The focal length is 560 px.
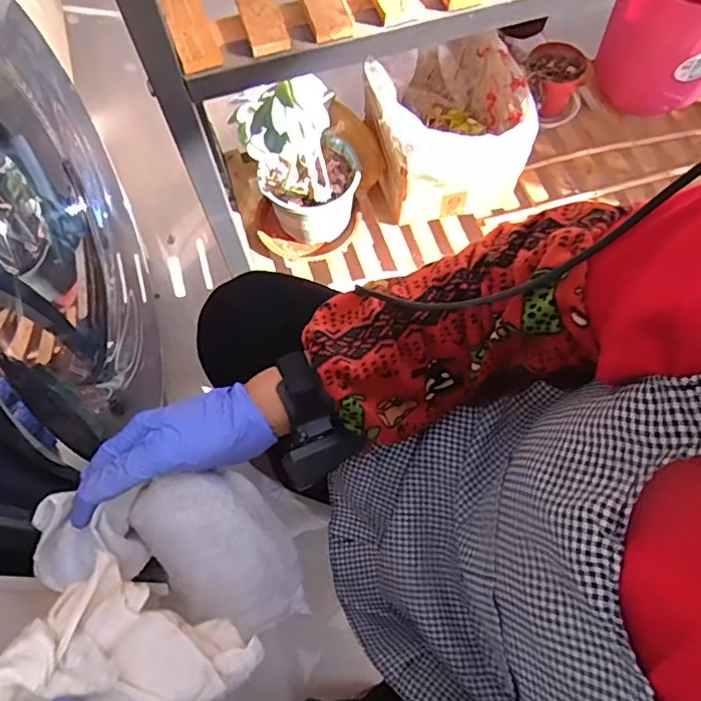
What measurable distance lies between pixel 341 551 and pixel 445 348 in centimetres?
24.4

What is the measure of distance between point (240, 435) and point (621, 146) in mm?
917

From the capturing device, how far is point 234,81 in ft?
1.429

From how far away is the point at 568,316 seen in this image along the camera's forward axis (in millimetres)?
324

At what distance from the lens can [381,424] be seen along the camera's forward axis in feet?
1.373

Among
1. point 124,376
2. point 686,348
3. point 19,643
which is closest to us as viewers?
point 686,348

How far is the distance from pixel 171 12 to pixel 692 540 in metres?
0.484

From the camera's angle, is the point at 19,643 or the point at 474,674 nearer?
the point at 19,643

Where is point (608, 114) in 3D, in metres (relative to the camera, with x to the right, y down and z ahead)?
(0.475, -0.434, 1.040)

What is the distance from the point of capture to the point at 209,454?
1.283ft

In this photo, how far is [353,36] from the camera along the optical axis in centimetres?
43.4

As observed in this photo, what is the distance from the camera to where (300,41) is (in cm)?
43.3

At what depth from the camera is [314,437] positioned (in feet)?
1.419

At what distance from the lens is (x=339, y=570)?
0.535m

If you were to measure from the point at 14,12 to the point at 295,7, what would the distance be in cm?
34.3

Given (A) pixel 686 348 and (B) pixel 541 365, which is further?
(B) pixel 541 365

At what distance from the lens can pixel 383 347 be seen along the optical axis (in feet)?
1.324

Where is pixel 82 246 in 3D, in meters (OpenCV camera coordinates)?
(-0.347, -0.135, 0.725)

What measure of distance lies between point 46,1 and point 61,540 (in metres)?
1.115

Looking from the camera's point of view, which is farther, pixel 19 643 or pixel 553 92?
pixel 553 92

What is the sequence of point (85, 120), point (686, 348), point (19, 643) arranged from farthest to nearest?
point (85, 120) → point (19, 643) → point (686, 348)

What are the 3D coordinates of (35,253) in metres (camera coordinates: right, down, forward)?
(-0.397, -0.123, 0.706)

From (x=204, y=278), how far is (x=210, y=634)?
775mm
